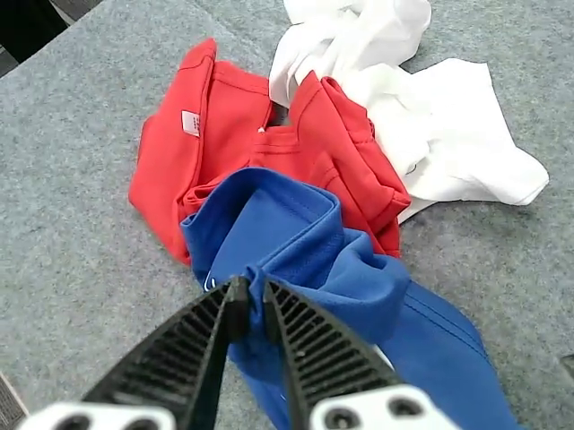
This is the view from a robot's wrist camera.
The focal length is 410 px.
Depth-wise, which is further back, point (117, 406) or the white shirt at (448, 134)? The white shirt at (448, 134).
